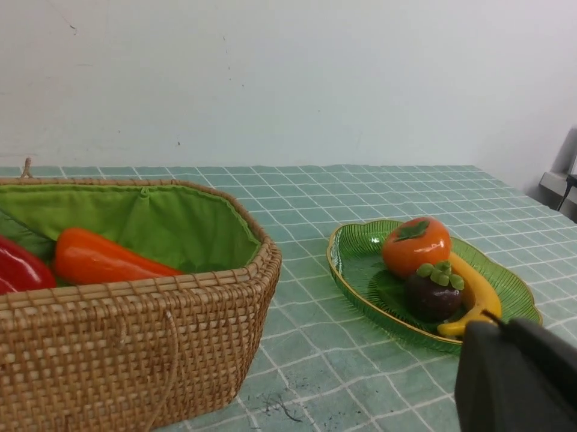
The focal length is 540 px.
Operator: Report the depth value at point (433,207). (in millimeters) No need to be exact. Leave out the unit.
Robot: 988
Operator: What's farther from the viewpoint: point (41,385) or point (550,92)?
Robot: point (550,92)
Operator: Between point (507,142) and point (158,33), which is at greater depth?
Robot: point (507,142)
